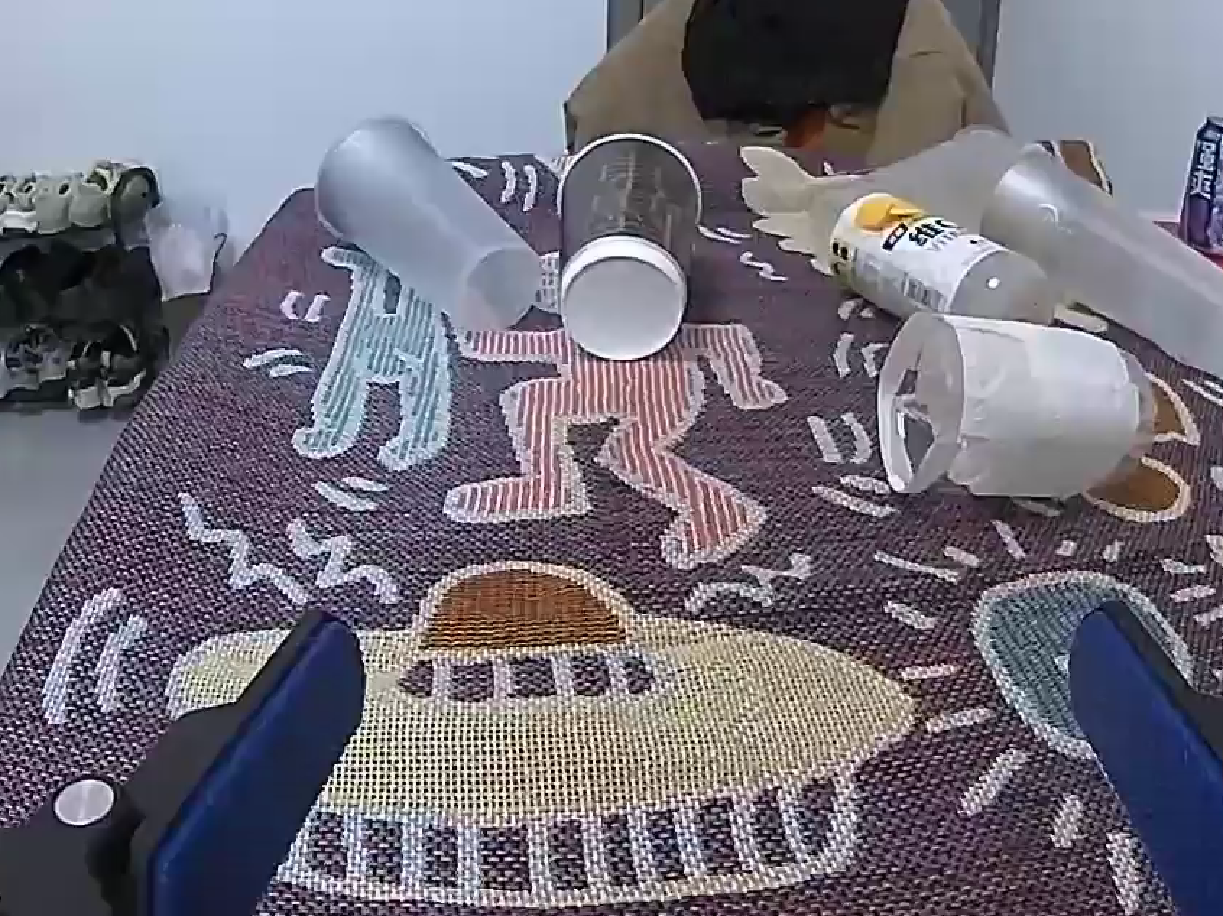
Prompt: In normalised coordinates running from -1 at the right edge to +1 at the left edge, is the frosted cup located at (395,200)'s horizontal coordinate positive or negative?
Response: positive

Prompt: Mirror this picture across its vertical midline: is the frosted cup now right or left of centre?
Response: right

